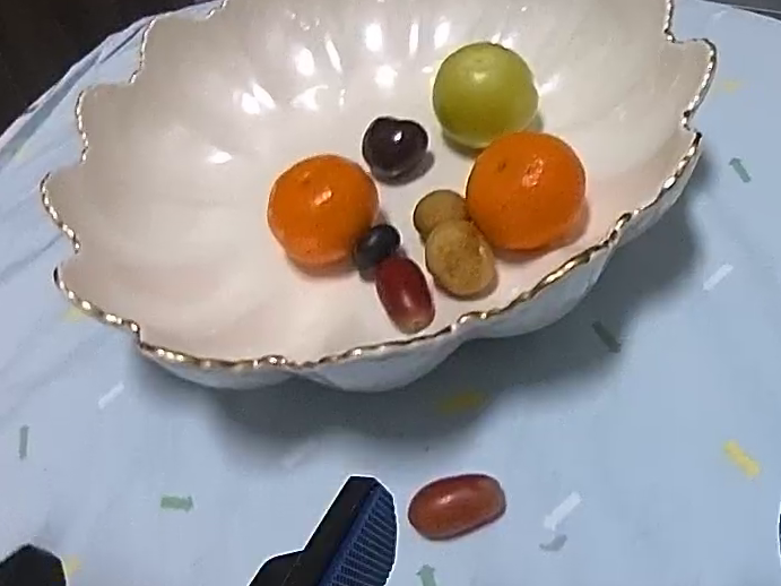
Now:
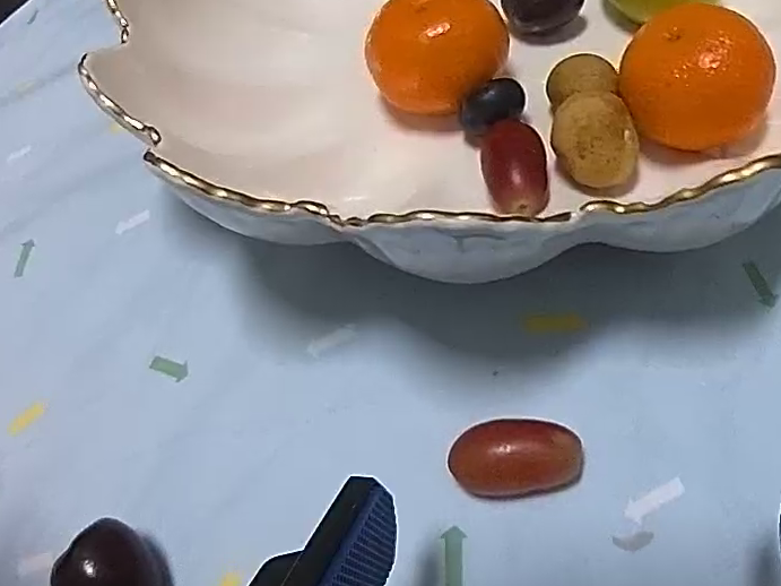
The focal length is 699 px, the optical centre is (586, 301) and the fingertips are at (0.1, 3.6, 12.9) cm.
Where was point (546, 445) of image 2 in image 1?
[475, 490]
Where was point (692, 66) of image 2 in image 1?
[518, 187]
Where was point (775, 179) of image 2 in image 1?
[587, 268]
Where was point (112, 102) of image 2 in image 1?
[91, 305]
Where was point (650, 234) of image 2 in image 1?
[512, 325]
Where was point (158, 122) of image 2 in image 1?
[131, 314]
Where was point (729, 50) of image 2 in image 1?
[544, 168]
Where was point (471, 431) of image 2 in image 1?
[419, 493]
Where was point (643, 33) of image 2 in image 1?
[478, 164]
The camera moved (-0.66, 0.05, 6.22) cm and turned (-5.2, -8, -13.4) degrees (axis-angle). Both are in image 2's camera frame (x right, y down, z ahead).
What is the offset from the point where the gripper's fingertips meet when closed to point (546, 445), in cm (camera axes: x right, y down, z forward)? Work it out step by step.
In image 1: (475, 490)
Lens distortion: too large to triangulate
Depth ~ 15.6 cm
Right of the camera = (x - centre x) * depth / focal length = (546 - 586) * 15.6 / 699 = -0.9 cm
Down from the camera = (y - centre y) * depth / focal length = (445 - 301) * 15.6 / 699 = 3.2 cm
From the fingertips = (right, down, depth) - fingertips = (-0.9, 3.2, 15.6) - (0.1, 3.6, 12.9) = (-1.0, -0.4, 2.7) cm
Between the fingers? no
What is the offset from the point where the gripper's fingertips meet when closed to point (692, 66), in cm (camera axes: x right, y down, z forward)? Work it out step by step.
In image 1: (518, 187)
Lens distortion: too large to triangulate
Depth ~ 18.5 cm
Right of the camera ~ 2.9 cm
Down from the camera ~ -6.5 cm
From the fingertips = (right, down, depth) - fingertips = (2.9, -6.5, 18.5) - (0.1, 3.6, 12.9) = (2.8, -10.1, 5.6) cm
Between the fingers? no
